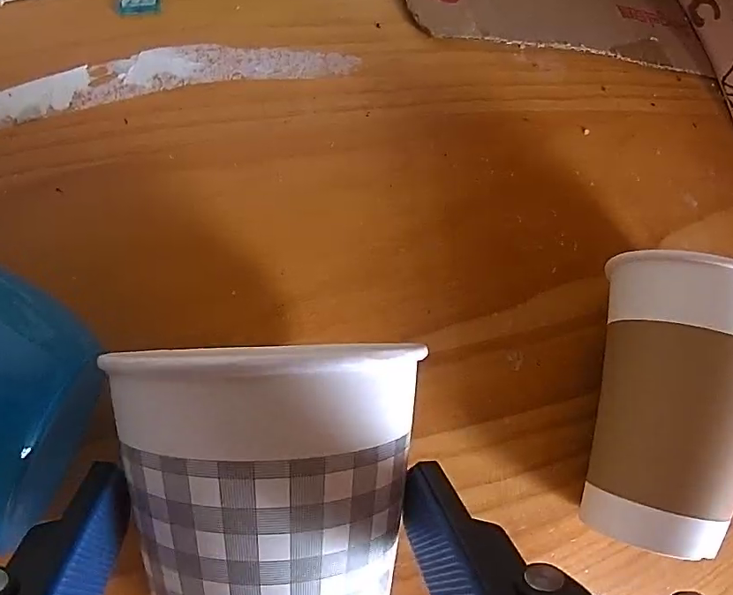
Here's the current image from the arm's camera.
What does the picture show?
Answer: A gripper's two jaws are around a grey-checked paper cup above a wooden surface, with a brown and white paper cup on the right and a shiny blue object on the left.
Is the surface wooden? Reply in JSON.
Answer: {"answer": "yes"}
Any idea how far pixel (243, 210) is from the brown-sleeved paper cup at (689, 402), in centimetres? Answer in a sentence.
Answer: The Euclidean distance from pixel (243, 210) to the brown-sleeved paper cup at (689, 402) measures 14.2 centimetres.
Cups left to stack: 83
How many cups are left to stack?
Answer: 83 cups
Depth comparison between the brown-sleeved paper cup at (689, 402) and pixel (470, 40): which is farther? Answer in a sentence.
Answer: Between the brown-sleeved paper cup at (689, 402) and pixel (470, 40), the one lying at greater depth is pixel (470, 40).
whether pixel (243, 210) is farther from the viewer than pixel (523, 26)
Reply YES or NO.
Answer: NO
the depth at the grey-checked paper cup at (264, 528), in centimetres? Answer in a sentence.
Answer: The grey-checked paper cup at (264, 528) is at a depth of 8.7 centimetres.
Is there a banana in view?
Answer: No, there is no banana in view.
